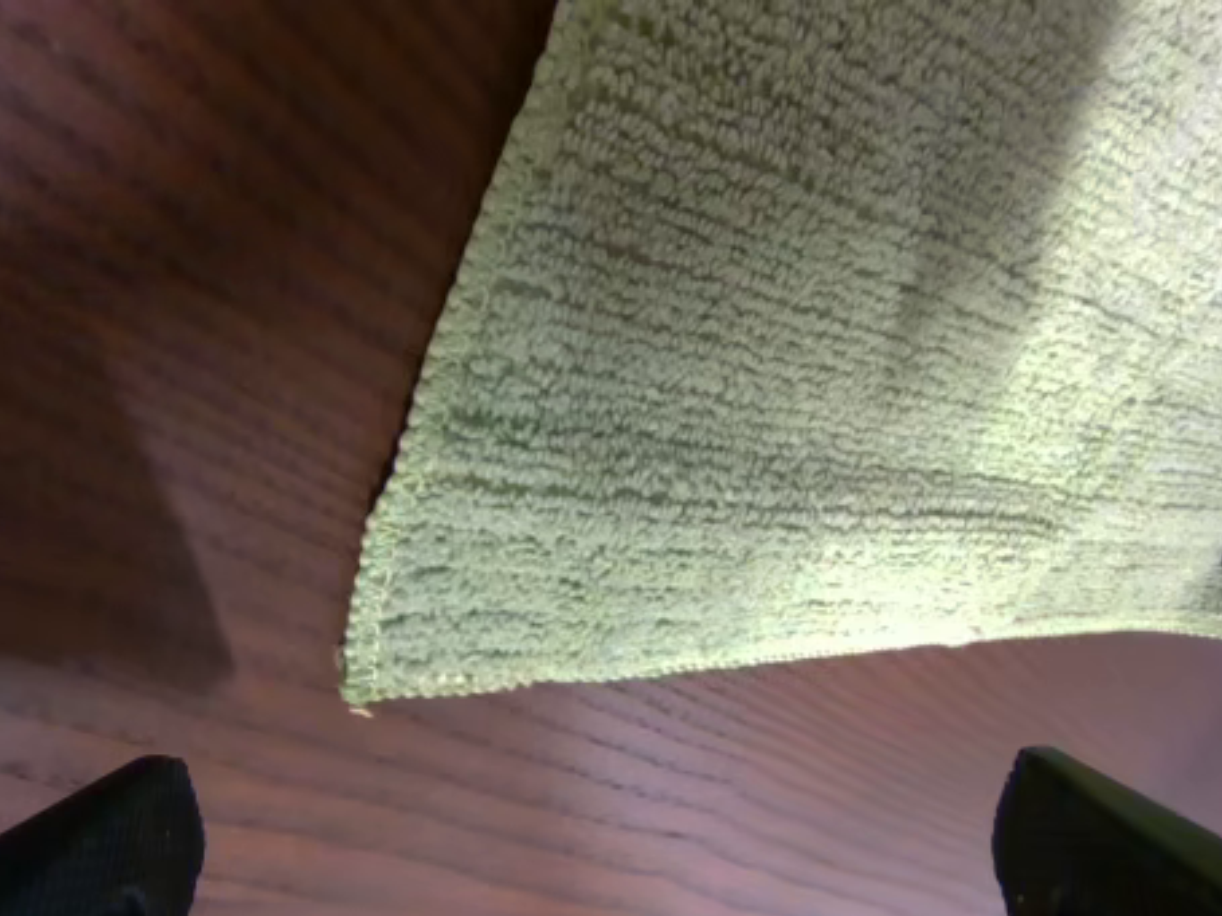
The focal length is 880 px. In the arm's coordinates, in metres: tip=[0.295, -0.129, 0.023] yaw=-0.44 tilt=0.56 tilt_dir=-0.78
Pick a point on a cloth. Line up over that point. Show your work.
Cloth: at (935, 321)
Spot straight below the gripper: (448, 604)
Error right in the picture ≈ 0.086 m
Error up in the picture ≈ 0.022 m
Picture right, in the arm's axes = (cos(yaw), sin(yaw)) = (cos(-0.44), sin(-0.44)) = (0.905, -0.426)
Picture up, in the arm's axes = (-sin(yaw), cos(yaw)) = (0.426, 0.905)
Move = error right · picture right + error up · picture up = 0.086 · (0.905, -0.426) + 0.022 · (0.426, 0.905) = (0.087, -0.017) m
New position = tip + move = (0.295, -0.129) + (0.087, -0.017) = (0.382, -0.146) m
Length of the move = √(0.087² + (-0.017)²) = 0.089 m
Lined up before moving (within 0.02 m)? 0.089 ≥ 0.02, so no
